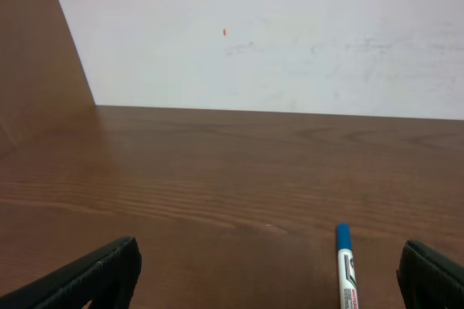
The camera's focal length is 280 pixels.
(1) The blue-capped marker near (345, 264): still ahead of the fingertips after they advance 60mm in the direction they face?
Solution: yes
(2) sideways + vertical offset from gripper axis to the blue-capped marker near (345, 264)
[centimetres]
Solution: 7.5 to the right, then 13.7 down
